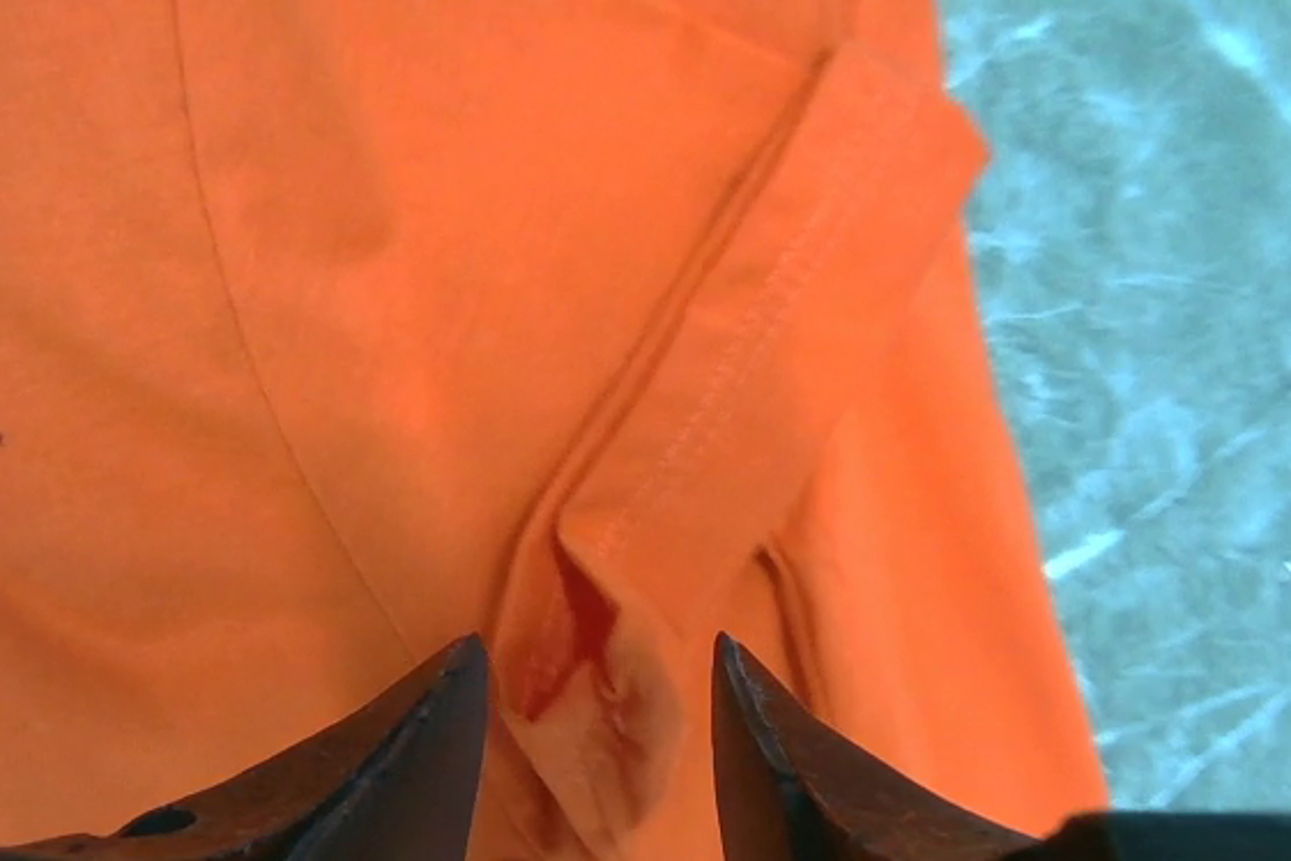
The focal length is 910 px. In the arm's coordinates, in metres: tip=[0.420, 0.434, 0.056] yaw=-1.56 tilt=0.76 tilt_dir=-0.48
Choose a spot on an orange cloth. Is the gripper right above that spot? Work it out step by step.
Orange cloth: pixel (325, 339)
Where the gripper would land: (561, 630)
Gap right in the image ≈ -0.036 m
Gap up in the image ≈ 0.051 m
Image right, in the arm's axes = (cos(yaw), sin(yaw)) = (cos(-1.56), sin(-1.56)) = (0.011, -1.000)
Image up, in the arm's axes = (-sin(yaw), cos(yaw)) = (1.000, 0.011)
Move = gap right × image right + gap up × image up = -0.036 × (0.011, -1.000) + 0.051 × (1.000, 0.011) = (0.051, 0.037) m
Goal = tip + move = (0.420, 0.434) + (0.051, 0.037) = (0.471, 0.471) m
Distance to move = √(0.051² + 0.037²) = 0.063 m
Lined up (within 0.02 m)? 0.063 ≥ 0.02, so no
